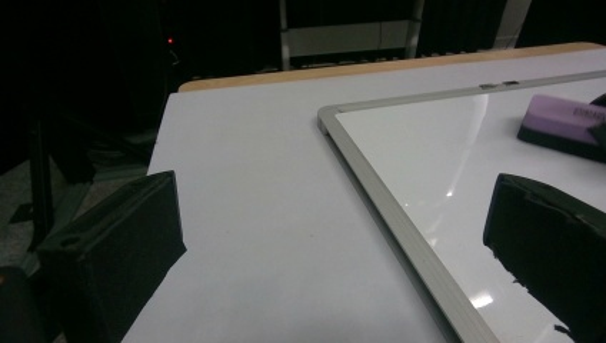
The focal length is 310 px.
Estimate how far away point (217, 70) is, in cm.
183.9
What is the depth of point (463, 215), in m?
0.211
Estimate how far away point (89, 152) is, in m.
1.565
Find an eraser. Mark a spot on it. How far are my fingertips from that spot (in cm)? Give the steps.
Where the fingertips would meet: at (329, 192), depth ≈ 11.4 cm
Eraser: at (565, 125), depth ≈ 25.4 cm
Ahead = object depth − fingertip depth = 25.4 − 11.4 = 14.0 cm
Right of the fingertips ≈ 20.7 cm
Down from the fingertips ≈ -4.6 cm
Straight-line distance = √(ahead² + right² + down²) = √(14.0² + 20.7² + (-4.6)²) = 25.4 cm
